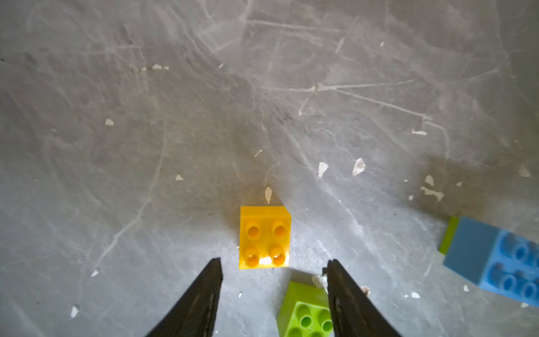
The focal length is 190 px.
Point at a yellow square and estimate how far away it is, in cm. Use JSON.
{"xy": [264, 221], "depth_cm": 11.4}
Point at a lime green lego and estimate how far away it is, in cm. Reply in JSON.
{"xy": [453, 221], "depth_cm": 16.0}
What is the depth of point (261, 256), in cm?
11.2
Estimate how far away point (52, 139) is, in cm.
10.9
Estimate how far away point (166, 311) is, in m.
0.129
